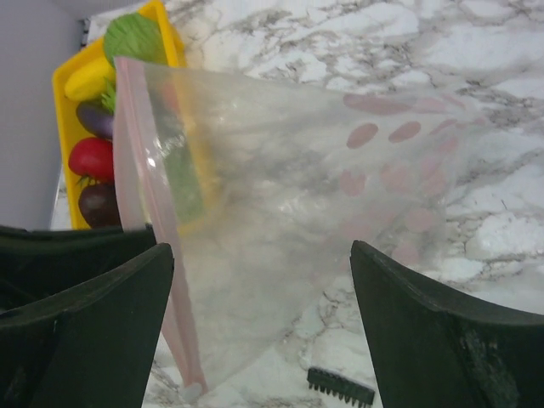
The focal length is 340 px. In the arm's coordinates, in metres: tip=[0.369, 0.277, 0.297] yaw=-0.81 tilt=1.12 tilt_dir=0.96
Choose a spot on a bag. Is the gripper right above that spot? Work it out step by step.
Bag: at (307, 173)
Going straight down, the gripper lands at: (360, 266)
Error right in the image ≈ -0.057 m
Error up in the image ≈ 0.117 m
Image right, in the arm's axes = (cos(yaw), sin(yaw)) = (cos(-0.81), sin(-0.81)) = (0.689, -0.724)
Image up, in the arm's axes = (-sin(yaw), cos(yaw)) = (0.724, 0.689)
Move = error right * image right + error up * image up = -0.057 * (0.689, -0.724) + 0.117 * (0.724, 0.689) = (0.045, 0.122) m
New position = tip + move = (0.369, 0.277) + (0.045, 0.122) = (0.414, 0.399) m
Distance to move = sqrt(0.045^2 + 0.122^2) = 0.130 m
Lined up (within 0.02 m)? 0.130 >= 0.02, so no
